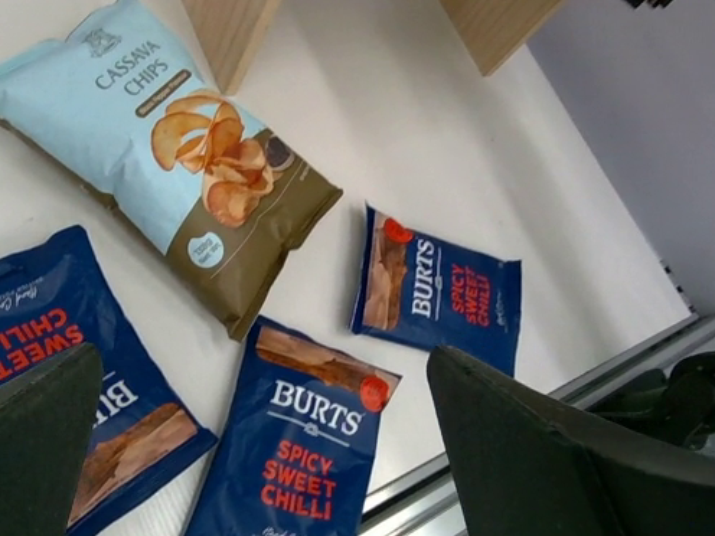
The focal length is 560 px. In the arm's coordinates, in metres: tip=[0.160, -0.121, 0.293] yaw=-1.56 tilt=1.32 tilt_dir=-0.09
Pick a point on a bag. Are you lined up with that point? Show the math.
Bag: pixel (278, 509)
Going straight down, the gripper lands at: (124, 467)
Gap right in the image ~ 0.110 m
Gap up in the image ~ -0.022 m
Image right, in the arm's axes = (cos(yaw), sin(yaw)) = (cos(-1.56), sin(-1.56)) = (0.011, -1.000)
Image up, in the arm's axes = (-sin(yaw), cos(yaw)) = (1.000, 0.011)
Move = gap right * image right + gap up * image up = 0.110 * (0.011, -1.000) + (-0.022) * (1.000, 0.011) = (-0.021, -0.110) m
Target = tip + move = (0.160, -0.121) + (-0.021, -0.110) = (0.139, -0.231) m
Distance to move = sqrt((-0.021)**2 + (-0.110)**2) = 0.112 m
Lined up (within 0.02 m)? 0.112 >= 0.02, so no
